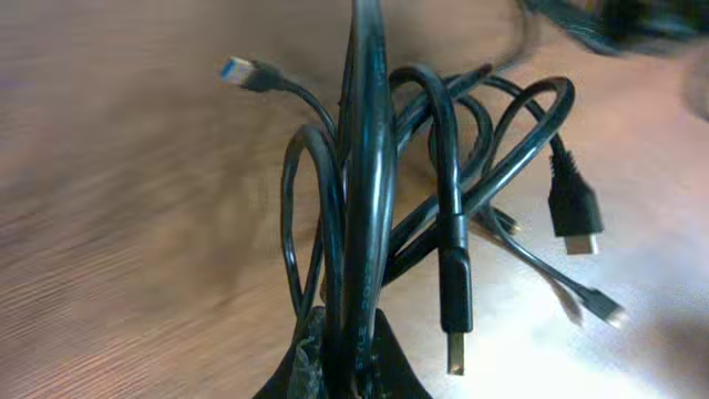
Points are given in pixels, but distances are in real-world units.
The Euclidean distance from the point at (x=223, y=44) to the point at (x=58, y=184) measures 134 millimetres.
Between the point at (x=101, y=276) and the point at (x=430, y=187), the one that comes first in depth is the point at (x=101, y=276).
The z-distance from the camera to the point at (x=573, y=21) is 216 millimetres.
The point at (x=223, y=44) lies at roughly 250 millimetres from the camera.
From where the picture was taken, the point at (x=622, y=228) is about 296 millimetres away.
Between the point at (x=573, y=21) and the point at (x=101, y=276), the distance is 306 millimetres.
